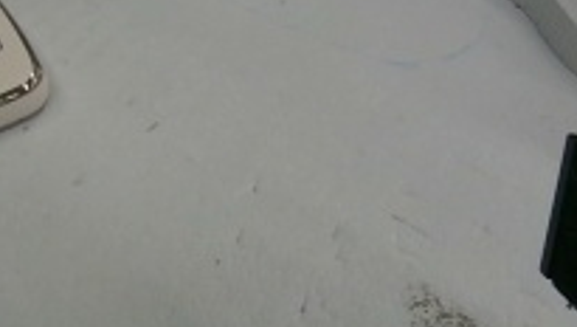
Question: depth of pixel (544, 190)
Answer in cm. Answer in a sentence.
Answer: The camera sees pixel (544, 190) at a depth of 20.8 centimeters.

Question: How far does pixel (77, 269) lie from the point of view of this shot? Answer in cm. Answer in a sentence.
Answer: Seen from the camera, pixel (77, 269) lies at a depth of 17.0 centimeters.

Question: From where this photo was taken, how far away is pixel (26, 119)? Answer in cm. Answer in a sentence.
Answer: The z-distance from the camera to pixel (26, 119) is 20.3 centimeters.

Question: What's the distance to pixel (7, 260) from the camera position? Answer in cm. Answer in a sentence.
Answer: The estimated depth of pixel (7, 260) from the camera is 16.8 centimeters.

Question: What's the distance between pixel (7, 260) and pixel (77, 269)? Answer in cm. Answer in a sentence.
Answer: Going straight from pixel (7, 260) to pixel (77, 269) covers 2.1 centimeters.

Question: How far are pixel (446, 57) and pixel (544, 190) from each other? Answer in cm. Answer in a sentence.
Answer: The actual distance between pixel (446, 57) and pixel (544, 190) is close to 6.5 centimeters.

